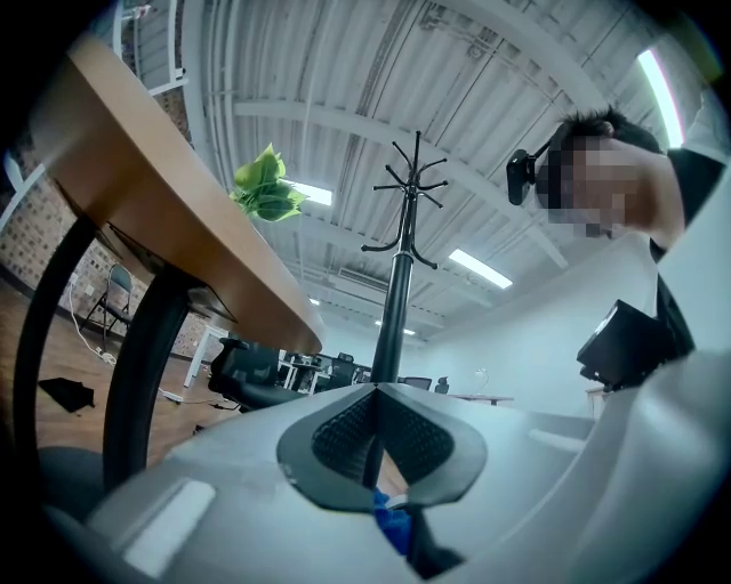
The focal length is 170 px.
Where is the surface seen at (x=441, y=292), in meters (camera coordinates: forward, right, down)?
(3.904, 1.585, -0.140)

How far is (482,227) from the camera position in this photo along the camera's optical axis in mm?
2251

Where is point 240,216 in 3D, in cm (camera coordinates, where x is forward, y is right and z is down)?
(8.7, -8.5, -5.3)

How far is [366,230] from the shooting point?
2.831 meters

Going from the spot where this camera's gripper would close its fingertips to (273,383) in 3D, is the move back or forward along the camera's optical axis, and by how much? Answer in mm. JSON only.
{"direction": "forward", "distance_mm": 1012}

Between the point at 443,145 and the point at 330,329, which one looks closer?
the point at 443,145

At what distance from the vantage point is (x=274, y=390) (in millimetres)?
889

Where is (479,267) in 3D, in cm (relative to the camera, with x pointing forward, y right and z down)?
(215.3, 145.3, -43.2)

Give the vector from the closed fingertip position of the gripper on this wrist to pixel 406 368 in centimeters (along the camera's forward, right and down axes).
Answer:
(535.5, 105.3, 231.2)

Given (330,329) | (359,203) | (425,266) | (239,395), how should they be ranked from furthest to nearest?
(330,329) > (425,266) > (359,203) > (239,395)

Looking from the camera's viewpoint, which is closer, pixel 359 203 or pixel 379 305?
pixel 359 203

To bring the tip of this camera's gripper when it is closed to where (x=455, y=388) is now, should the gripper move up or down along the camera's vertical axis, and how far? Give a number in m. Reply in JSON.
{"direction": "down", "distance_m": 2.092}

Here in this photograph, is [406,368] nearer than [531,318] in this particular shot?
No

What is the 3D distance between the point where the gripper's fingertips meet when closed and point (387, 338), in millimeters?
201

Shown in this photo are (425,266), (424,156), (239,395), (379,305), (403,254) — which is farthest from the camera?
(379,305)

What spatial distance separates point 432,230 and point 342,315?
3943 mm

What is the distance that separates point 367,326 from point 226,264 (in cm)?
560.5

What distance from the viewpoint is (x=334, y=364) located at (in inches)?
123.89

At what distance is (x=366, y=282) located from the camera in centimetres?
362.4

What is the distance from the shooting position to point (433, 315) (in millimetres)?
4819

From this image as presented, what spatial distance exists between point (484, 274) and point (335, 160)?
102.04 inches

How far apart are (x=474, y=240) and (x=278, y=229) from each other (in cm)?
366.9

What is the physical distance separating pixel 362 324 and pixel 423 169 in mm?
5157

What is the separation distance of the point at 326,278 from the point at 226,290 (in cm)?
391.8

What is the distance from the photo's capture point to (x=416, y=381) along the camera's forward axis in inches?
98.33

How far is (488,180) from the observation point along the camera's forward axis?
1636 millimetres

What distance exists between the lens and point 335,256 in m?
3.542
